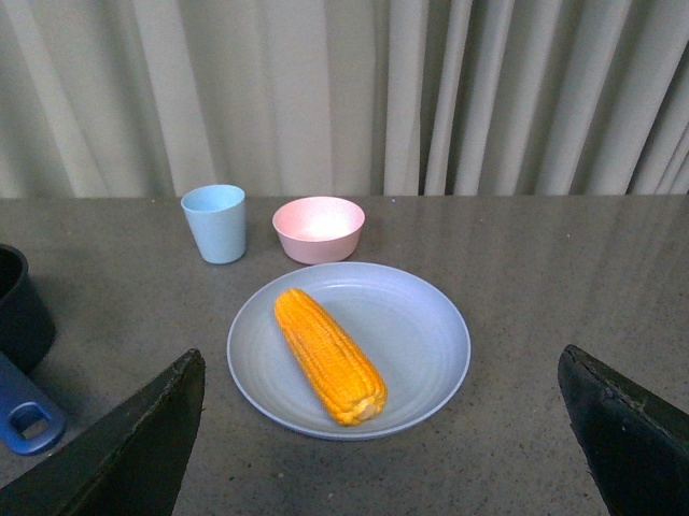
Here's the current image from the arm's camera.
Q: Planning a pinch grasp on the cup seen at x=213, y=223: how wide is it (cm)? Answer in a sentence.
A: From the image, the width of the cup seen at x=213, y=223 is estimated at 6.8 cm.
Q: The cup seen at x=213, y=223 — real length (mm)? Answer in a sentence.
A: From one end to the other, the cup seen at x=213, y=223 is roughly 105 mm.
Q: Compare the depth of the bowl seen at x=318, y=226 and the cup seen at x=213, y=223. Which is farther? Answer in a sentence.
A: In terms of distance to the camera, between the bowl seen at x=318, y=226 and the cup seen at x=213, y=223 the larger belongs to the bowl.
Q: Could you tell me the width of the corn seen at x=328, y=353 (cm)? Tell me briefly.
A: Width-wise, the corn seen at x=328, y=353 comes in at 4.8 cm.
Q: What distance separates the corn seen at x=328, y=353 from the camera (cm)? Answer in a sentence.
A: Seen from the camera, the corn seen at x=328, y=353 lies at a depth of 35.6 cm.
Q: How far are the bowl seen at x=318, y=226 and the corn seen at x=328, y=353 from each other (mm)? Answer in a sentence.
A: Taking depth into account, the bowl seen at x=318, y=226 and the corn seen at x=328, y=353 are 288 mm apart.
